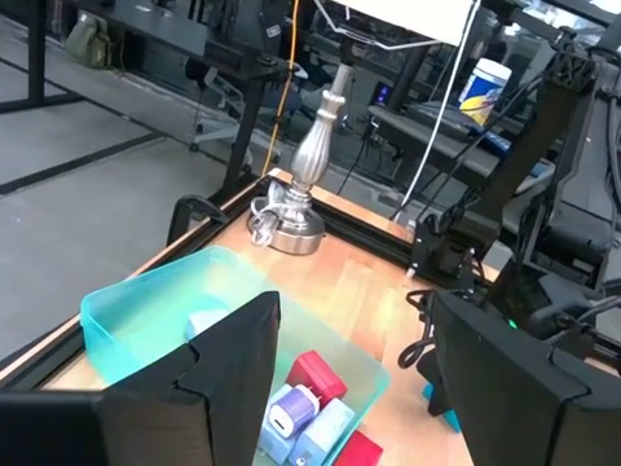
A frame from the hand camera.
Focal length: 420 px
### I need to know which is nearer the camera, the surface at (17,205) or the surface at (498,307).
surface at (498,307)

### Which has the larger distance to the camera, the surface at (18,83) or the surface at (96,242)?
surface at (18,83)

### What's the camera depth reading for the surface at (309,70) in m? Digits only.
3.58

